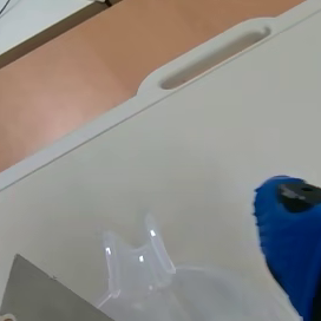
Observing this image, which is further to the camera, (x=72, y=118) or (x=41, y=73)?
(x=41, y=73)

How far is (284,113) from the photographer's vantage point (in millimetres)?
341

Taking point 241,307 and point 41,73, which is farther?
point 41,73

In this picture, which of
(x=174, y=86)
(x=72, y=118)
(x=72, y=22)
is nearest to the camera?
(x=174, y=86)

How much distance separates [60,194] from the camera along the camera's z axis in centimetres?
34.5

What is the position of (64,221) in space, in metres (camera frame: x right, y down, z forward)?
(-0.070, 0.044, 0.330)

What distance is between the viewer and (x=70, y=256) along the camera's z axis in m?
0.312

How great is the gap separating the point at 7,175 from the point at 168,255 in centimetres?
15.3

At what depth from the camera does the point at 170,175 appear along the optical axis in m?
0.333

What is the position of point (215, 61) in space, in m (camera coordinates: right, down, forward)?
(0.046, -0.083, 0.400)

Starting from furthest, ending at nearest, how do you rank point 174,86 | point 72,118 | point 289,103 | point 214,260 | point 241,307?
point 72,118
point 174,86
point 289,103
point 214,260
point 241,307

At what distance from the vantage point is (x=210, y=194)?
1.039 feet

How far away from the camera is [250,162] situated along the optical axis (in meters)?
0.324

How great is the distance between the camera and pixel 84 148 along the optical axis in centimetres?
36.5

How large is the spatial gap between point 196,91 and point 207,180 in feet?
0.279

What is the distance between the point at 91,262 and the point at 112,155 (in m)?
0.088

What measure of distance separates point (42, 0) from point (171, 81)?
610mm

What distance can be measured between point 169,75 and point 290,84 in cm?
10.3

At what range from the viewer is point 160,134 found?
35.6cm

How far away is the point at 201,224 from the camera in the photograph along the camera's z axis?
30.5 centimetres

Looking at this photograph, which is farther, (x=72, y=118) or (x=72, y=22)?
(x=72, y=22)

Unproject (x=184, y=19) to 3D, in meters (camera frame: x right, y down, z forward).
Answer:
(0.039, -0.233, 0.780)

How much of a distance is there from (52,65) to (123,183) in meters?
0.517
